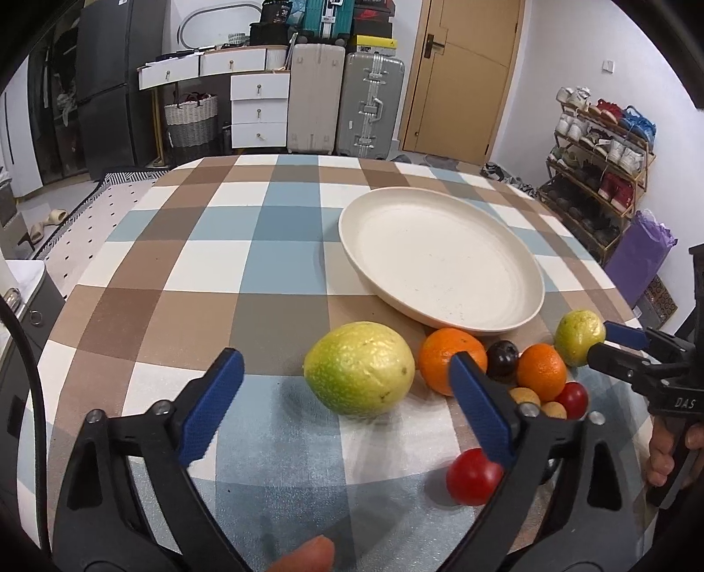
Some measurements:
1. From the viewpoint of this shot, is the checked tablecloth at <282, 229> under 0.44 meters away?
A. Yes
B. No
A. Yes
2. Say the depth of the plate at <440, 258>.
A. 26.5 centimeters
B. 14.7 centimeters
A. 26.5 centimeters
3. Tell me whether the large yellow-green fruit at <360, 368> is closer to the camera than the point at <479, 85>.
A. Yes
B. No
A. Yes
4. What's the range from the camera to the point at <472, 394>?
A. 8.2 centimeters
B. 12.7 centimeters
A. 8.2 centimeters
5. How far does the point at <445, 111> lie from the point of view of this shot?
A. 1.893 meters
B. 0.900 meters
A. 1.893 meters
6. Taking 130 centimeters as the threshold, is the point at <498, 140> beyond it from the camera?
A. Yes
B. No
A. Yes
